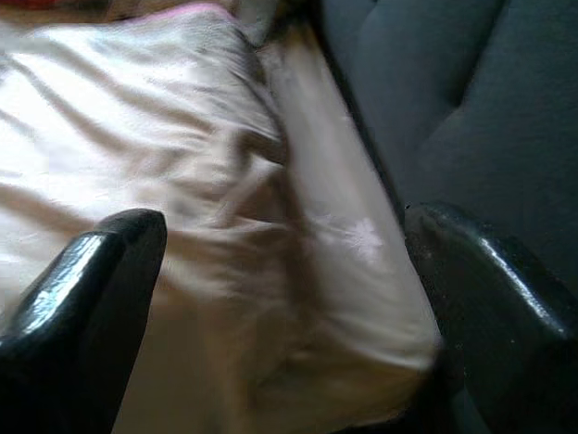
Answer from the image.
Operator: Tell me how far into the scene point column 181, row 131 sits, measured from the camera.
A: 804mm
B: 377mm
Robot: B
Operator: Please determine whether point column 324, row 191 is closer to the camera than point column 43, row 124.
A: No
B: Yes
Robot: A
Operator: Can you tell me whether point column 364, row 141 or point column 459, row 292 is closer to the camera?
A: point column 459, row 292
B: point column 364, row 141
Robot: A
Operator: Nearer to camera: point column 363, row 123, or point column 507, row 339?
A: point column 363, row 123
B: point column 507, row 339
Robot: B
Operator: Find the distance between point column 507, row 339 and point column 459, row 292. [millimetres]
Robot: 15mm
